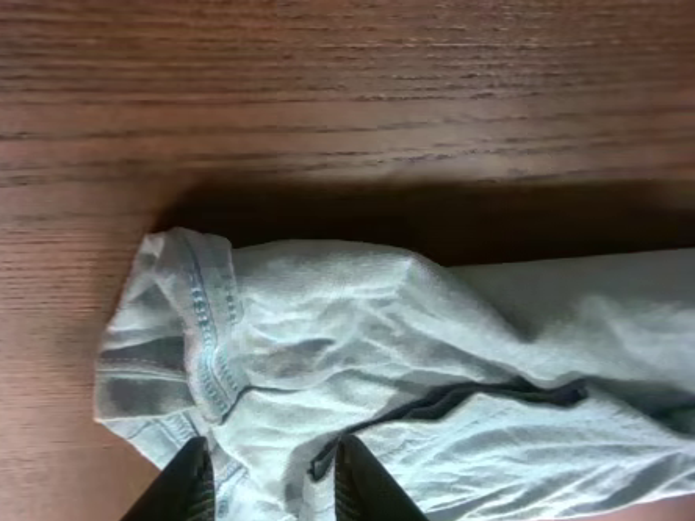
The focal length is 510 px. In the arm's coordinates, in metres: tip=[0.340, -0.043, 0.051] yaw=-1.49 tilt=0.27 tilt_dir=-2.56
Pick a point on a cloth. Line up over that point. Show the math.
Cloth: at (550, 385)
Going straight down, the gripper lands at: (253, 311)
Offset right in the picture ≈ 0.087 m
Offset up in the picture ≈ -0.032 m
Picture right, in the arm's axes = (cos(yaw), sin(yaw)) = (cos(-1.49), sin(-1.49)) = (0.081, -0.997)
Picture up, in the arm's axes = (-sin(yaw), cos(yaw)) = (0.997, 0.081)
Move = offset right × picture right + offset up × picture up = 0.087 × (0.081, -0.997) + (-0.032) × (0.997, 0.081) = (-0.025, -0.089) m
New position = tip + move = (0.340, -0.043) + (-0.025, -0.089) = (0.315, -0.132) m
Length of the move = √((-0.025)² + (-0.089)²) = 0.092 m
Already lined up (within 0.02 m)? 0.092 ≥ 0.02, so no
